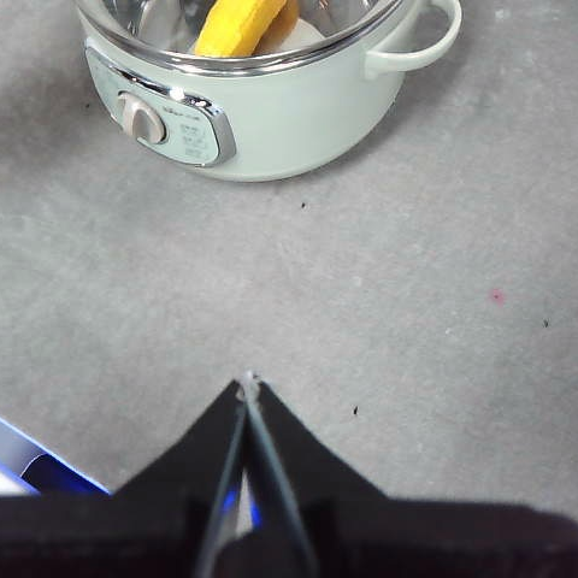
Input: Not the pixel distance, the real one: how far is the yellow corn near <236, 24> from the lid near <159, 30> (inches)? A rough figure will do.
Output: 3
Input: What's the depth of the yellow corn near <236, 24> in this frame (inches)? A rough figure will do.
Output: 15
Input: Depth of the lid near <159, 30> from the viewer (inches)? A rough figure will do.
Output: 17
